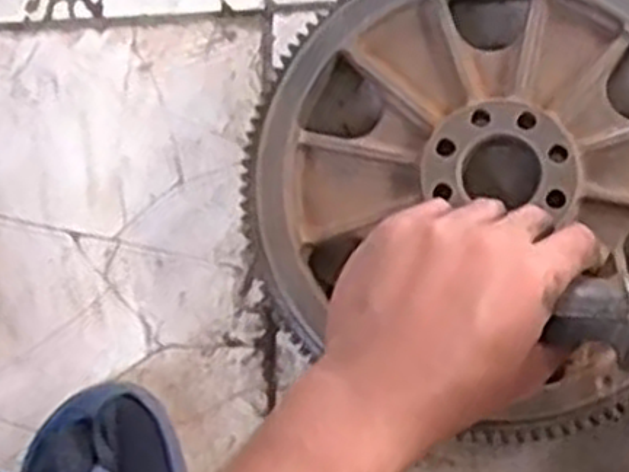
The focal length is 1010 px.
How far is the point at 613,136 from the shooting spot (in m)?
0.629

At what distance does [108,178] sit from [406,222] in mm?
367

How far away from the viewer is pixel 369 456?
0.354 metres

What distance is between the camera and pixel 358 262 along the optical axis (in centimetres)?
40.8

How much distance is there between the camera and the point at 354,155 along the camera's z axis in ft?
2.145

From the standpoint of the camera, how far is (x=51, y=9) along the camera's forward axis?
76.0cm

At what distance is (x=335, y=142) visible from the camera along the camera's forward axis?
0.659m

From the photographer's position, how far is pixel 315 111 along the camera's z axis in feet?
2.262

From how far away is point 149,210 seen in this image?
2.343 ft

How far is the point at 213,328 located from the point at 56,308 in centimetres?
10.3

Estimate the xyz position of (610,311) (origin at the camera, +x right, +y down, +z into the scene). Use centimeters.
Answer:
(12.1, 3.1, 40.0)

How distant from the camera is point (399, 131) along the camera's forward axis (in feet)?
2.127

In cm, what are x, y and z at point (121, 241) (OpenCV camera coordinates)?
(-12.3, 0.3, 71.1)

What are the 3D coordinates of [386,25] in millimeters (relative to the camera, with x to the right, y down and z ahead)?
(49, -138, 665)
